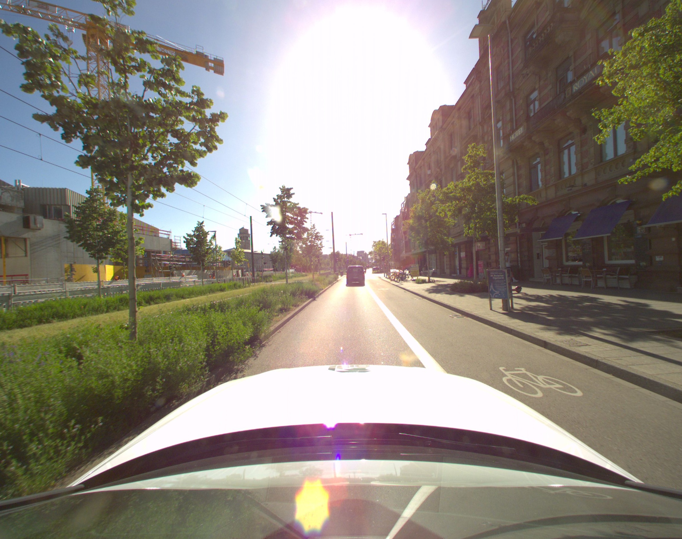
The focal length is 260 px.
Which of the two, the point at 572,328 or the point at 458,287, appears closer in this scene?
the point at 572,328

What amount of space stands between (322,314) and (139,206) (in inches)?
225

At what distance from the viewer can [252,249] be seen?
3765 centimetres

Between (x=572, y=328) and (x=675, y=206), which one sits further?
(x=675, y=206)

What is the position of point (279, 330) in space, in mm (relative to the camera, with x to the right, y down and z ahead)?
(-1670, 1549, 6454)

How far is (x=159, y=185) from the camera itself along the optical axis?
3.48m

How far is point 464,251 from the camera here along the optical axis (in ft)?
80.2

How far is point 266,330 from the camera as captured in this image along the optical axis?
5.47 metres

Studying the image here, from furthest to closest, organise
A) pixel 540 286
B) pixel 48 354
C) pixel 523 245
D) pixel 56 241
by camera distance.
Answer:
pixel 56 241 → pixel 523 245 → pixel 540 286 → pixel 48 354

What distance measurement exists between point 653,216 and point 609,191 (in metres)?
2.96

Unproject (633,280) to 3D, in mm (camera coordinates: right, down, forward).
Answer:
(11623, 498, 10316)

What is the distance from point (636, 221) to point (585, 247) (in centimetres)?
238

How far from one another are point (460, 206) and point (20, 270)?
43.4 m

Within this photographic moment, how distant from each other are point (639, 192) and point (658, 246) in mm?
2230

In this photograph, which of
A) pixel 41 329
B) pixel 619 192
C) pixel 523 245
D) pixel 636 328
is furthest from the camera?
pixel 523 245

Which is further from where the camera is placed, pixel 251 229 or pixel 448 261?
pixel 251 229

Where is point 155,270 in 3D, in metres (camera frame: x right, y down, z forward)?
(-22.63, 0.29, 30.41)

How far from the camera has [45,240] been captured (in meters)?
24.3

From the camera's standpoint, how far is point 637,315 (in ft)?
19.3

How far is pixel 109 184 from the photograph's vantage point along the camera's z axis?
387 cm

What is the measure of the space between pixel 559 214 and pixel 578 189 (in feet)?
5.39

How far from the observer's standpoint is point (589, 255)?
1201 centimetres

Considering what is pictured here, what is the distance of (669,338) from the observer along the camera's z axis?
4.35 m
